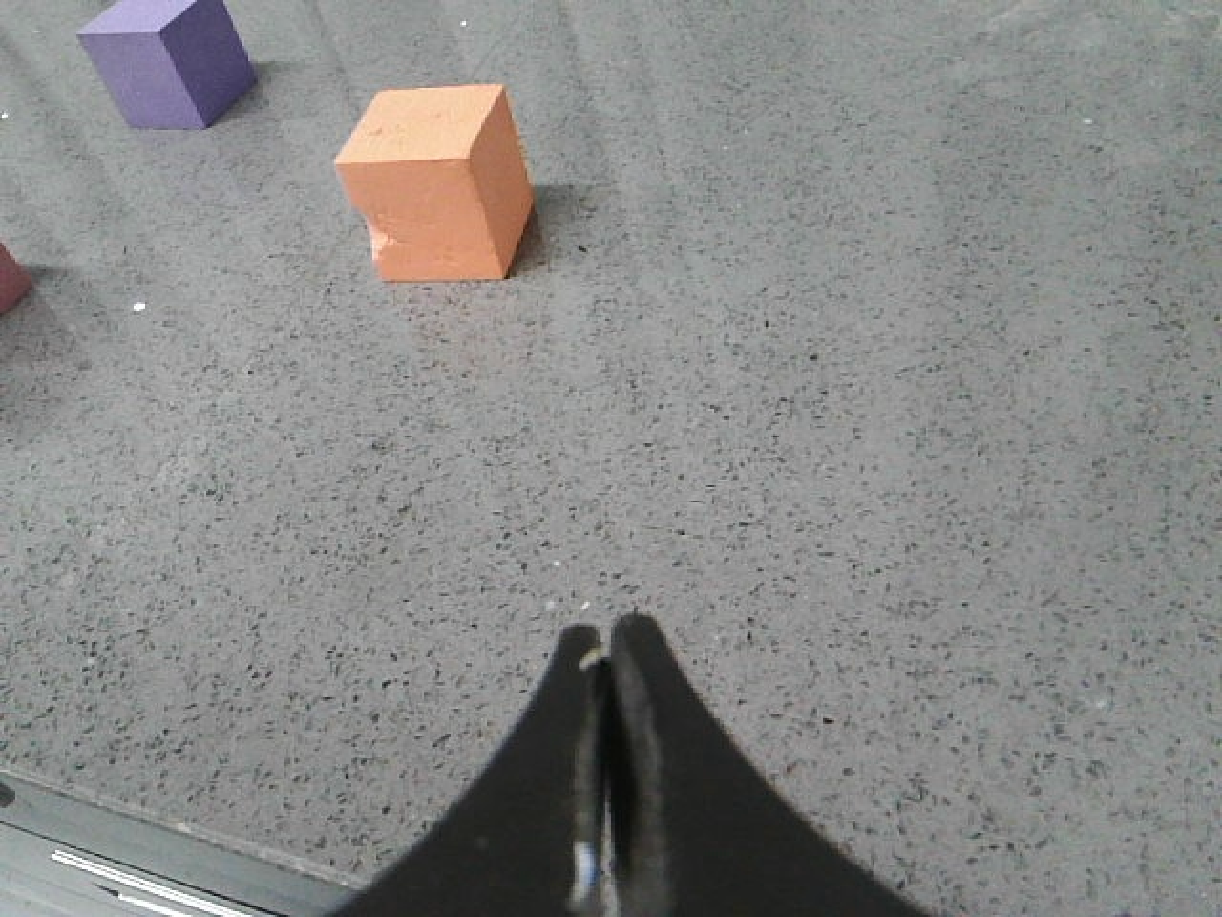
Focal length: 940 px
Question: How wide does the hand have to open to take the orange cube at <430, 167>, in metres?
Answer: approx. 0.085m

